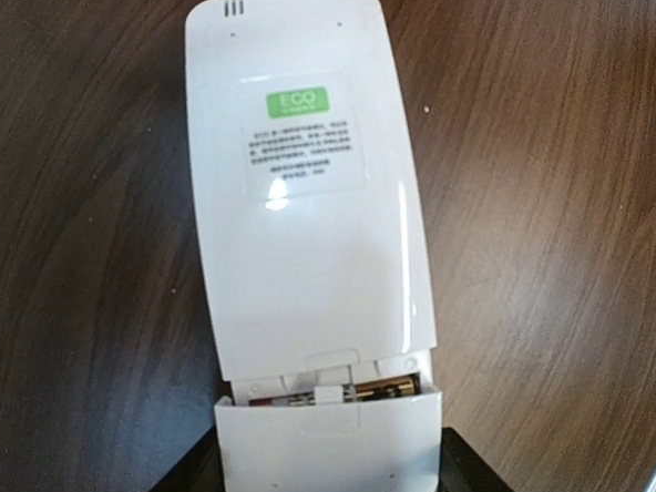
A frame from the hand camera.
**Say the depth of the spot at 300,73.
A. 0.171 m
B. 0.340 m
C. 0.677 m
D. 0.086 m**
D

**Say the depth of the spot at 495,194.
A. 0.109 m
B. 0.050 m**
A

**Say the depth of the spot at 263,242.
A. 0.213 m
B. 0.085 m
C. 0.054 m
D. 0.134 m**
B

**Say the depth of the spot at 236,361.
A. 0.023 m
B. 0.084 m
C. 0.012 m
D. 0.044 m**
B

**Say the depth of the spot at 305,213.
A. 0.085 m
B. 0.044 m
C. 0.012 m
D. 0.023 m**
A

